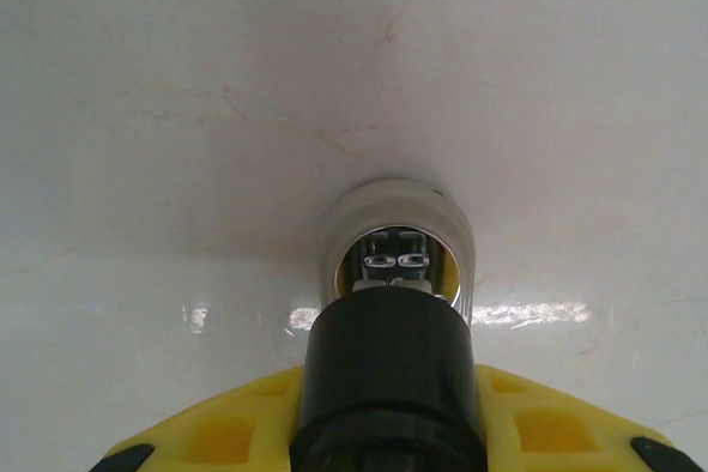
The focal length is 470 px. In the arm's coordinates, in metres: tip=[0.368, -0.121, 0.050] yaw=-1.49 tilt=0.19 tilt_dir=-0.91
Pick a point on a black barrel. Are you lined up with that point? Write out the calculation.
Black barrel: pixel (387, 413)
Spot straight below the gripper: (372, 309)
Gap right in the image ≈ -0.005 m (measured parallel to the ground, though from here the point appears right of the landing spot)
Gap up in the image ≈ 0.022 m (measured parallel to the ground, though from here the point appears below the landing spot)
Image right, in the arm's axes = (cos(yaw), sin(yaw)) = (cos(-1.49), sin(-1.49)) = (0.081, -0.997)
Image up, in the arm's axes = (-sin(yaw), cos(yaw)) = (0.997, 0.081)
Move = gap right · image right + gap up · image up = -0.005 · (0.081, -0.997) + 0.022 · (0.997, 0.081) = (0.022, 0.007) m
Goal = tip + move = (0.368, -0.121) + (0.022, 0.007) = (0.390, -0.114) m
Length of the move = √(0.022² + 0.007²) = 0.023 m
Lined up (within 0.02 m)? 0.023 ≥ 0.02, so no
